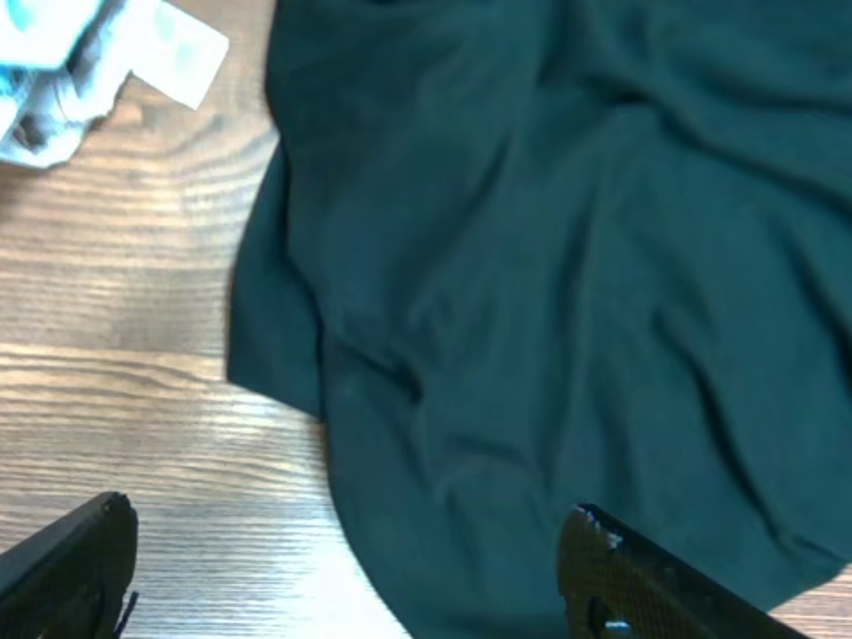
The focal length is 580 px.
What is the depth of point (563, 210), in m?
0.29
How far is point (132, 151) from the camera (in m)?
0.28
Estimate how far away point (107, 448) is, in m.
0.28
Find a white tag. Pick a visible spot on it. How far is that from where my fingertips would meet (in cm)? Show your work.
Where the fingertips would meet: at (345, 525), depth: about 9.5 cm
White tag: at (181, 54), depth: about 28.5 cm
Forward = object depth - fingertip depth = 28.5 - 9.5 = 19.0 cm
Right of the fingertips: about -8.3 cm
Down from the fingertips: about -16.6 cm
Distance = sqrt(forward^2 + right^2 + down^2) = sqrt(19.0^2 + (-8.3)^2 + (-16.6)^2) = 26.6 cm
